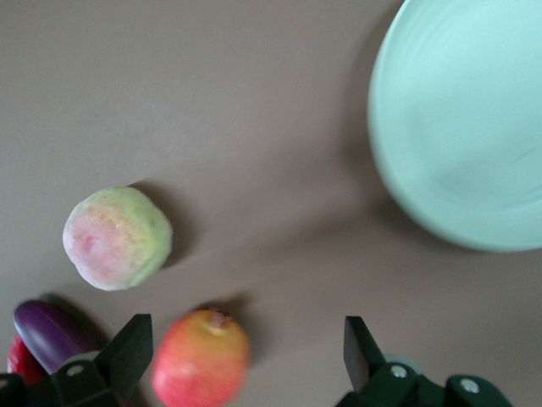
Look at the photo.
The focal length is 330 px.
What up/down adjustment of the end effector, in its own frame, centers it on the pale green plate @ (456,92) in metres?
Up by 0.13 m
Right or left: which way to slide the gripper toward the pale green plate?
Right
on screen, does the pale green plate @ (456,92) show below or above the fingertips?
Above
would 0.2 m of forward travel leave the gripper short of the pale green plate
No
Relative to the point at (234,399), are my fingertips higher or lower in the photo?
Higher
